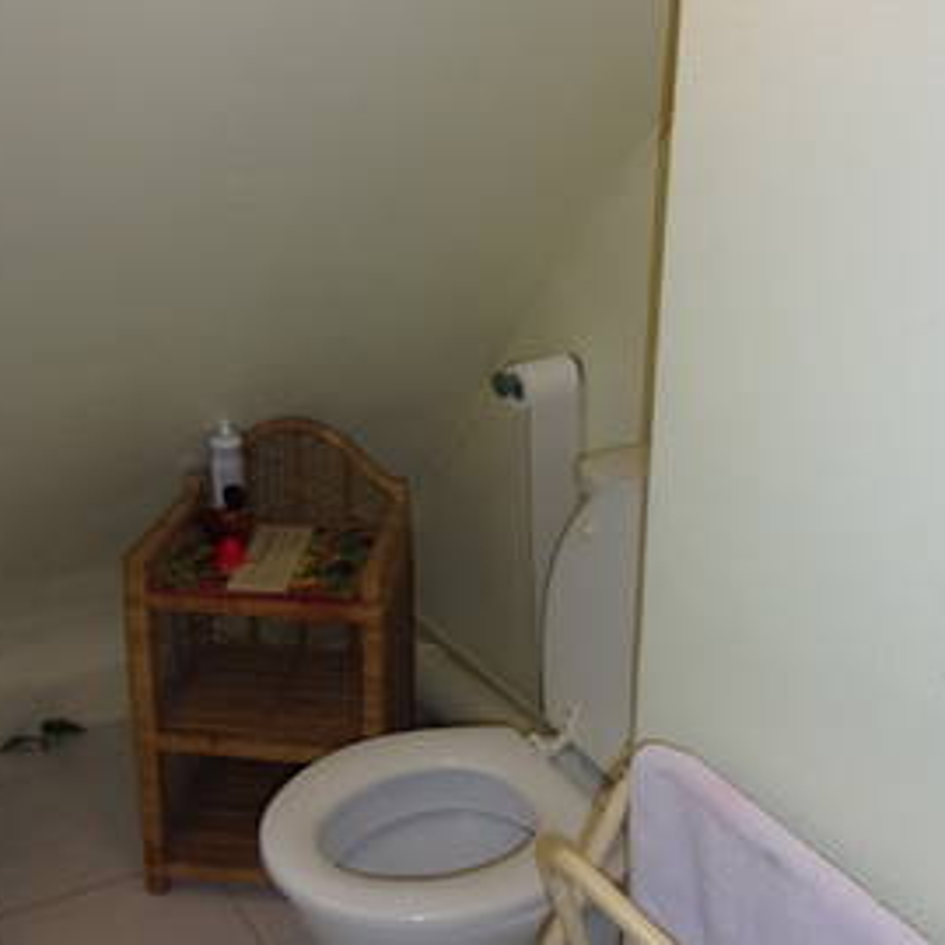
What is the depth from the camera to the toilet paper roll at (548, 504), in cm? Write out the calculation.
Opposite edges: (493, 373), (540, 619)
Actual span across the view ≈ 37.3 cm
Span in the image = √((540 - 493)² + (619 - 373)²) = 250 px
Focal length ≈ 1360 px
Distance from the camera = focal length × actual span / span in the image = 1360 × 37.3 / 250 = 202.9 cm
